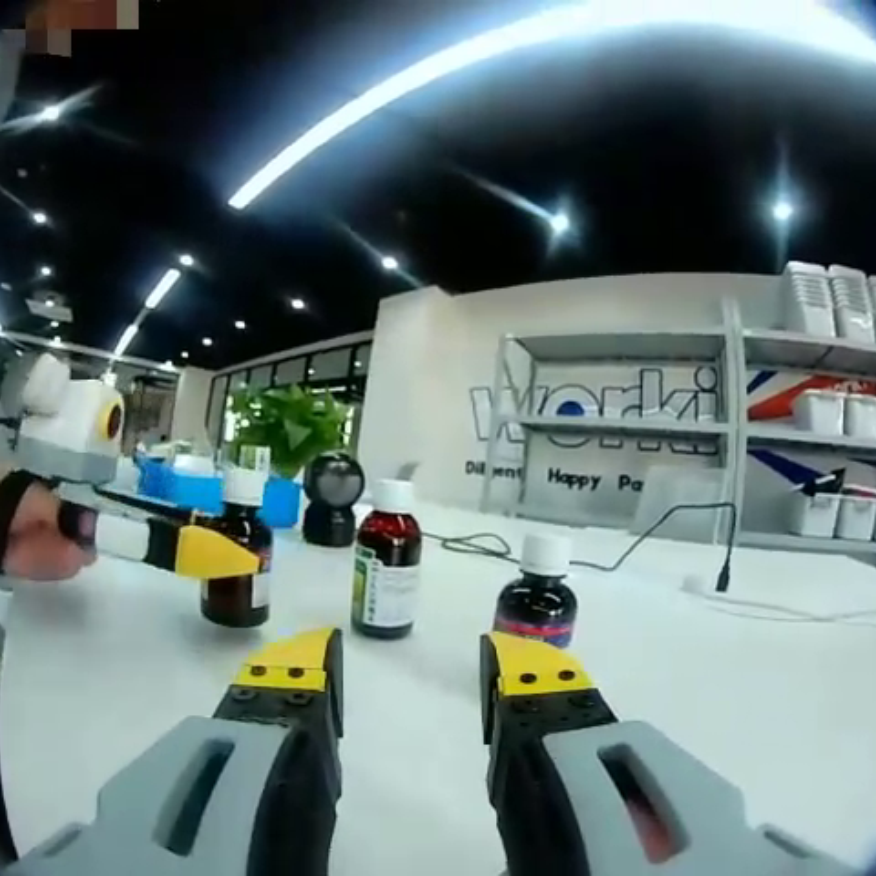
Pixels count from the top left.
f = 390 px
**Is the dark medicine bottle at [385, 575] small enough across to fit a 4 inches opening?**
yes

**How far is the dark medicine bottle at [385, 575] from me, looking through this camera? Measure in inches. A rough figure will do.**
10

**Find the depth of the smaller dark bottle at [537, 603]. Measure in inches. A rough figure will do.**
7

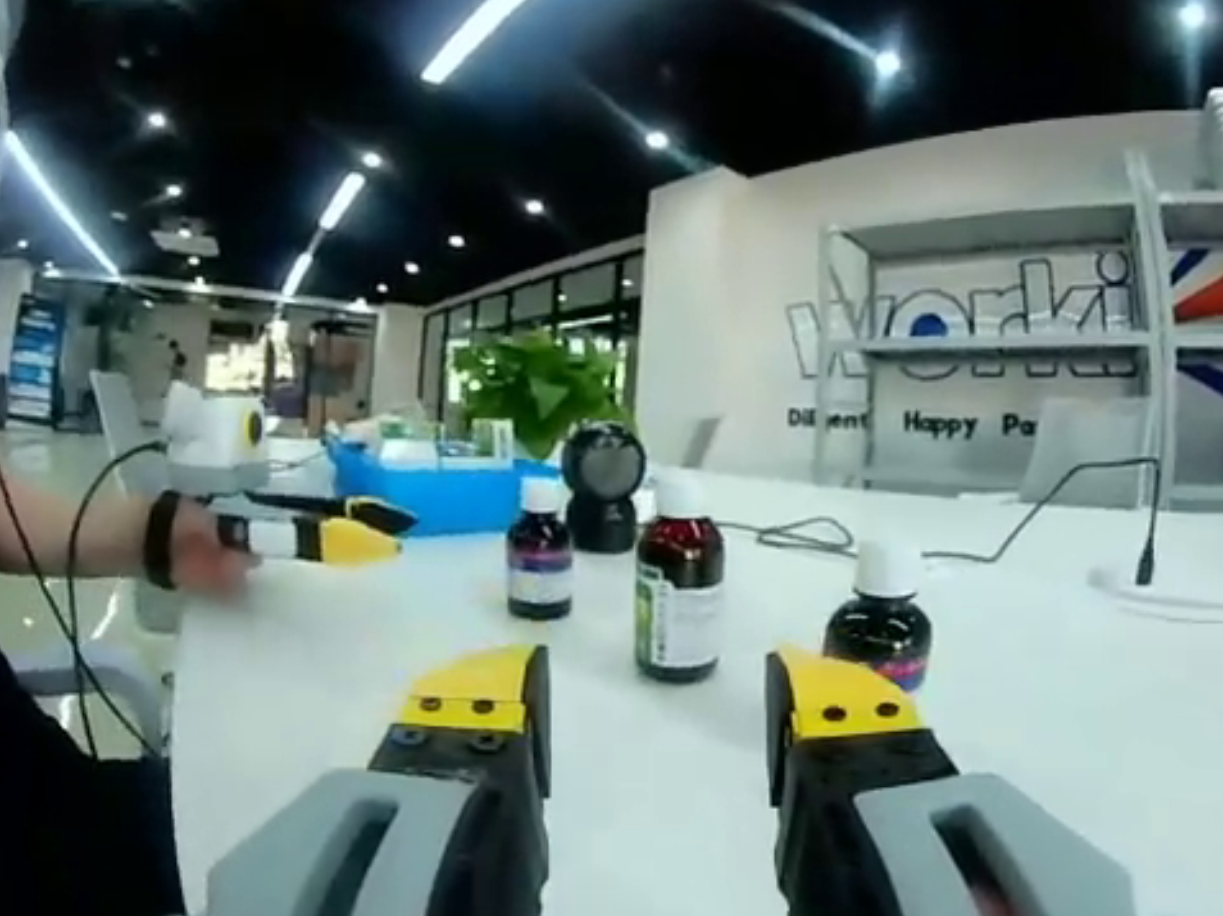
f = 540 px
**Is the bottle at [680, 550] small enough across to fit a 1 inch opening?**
no

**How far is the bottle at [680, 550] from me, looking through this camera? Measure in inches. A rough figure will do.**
11

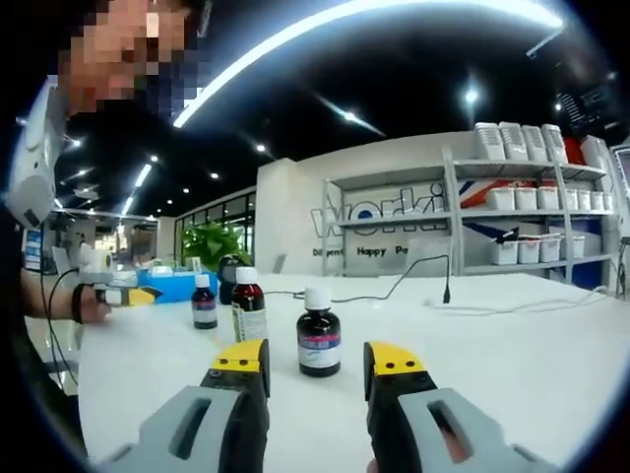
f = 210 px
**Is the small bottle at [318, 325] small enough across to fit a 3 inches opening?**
yes

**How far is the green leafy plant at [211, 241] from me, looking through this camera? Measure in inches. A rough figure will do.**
32

